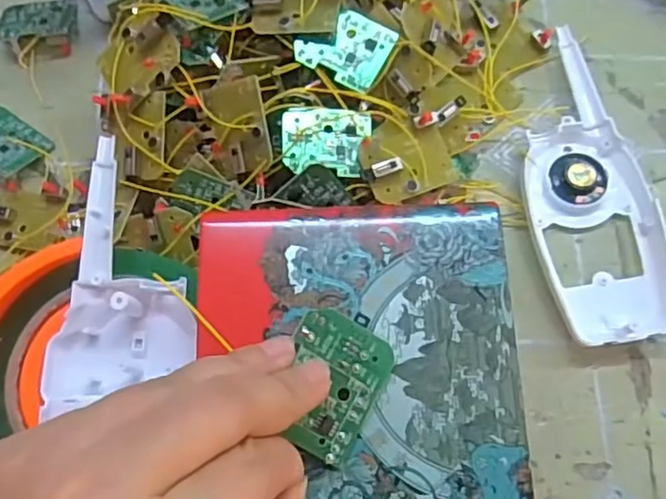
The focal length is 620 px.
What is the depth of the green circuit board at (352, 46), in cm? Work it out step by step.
Edges: (294, 40), (375, 82)
True size ≈ 4.3 cm
Size in the image = √((375 - 294)² + (82 - 40)²) = 91 px
Distance = focal length × true size / size in the image = 620 × 4.3 / 91 = 29.3 cm
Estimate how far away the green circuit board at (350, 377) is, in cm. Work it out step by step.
Edges: (359, 323), (293, 445)
True size ≈ 4.4 cm
Size in the image = √((359 - 293)² + (445 - 323)²) = 139 px
Distance = focal length × true size / size in the image = 620 × 4.4 / 139 = 19.6 cm
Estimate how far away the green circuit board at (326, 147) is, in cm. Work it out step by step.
Edges: (281, 134), (371, 134)
True size ≈ 4.3 cm
Size in the image = 371 - 281 = 90 px
Distance = focal length × true size / size in the image = 620 × 4.3 / 90 = 29.6 cm
